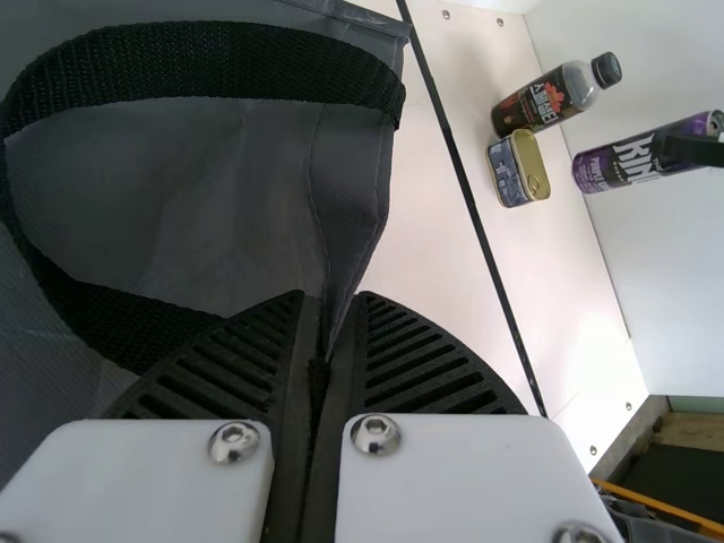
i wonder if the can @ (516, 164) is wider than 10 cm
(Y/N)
N
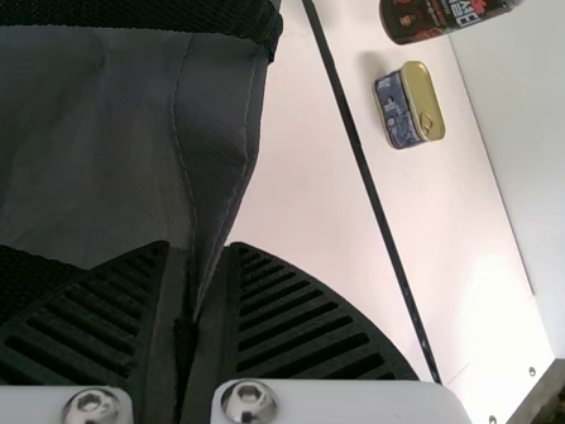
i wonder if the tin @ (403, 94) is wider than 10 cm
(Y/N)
N
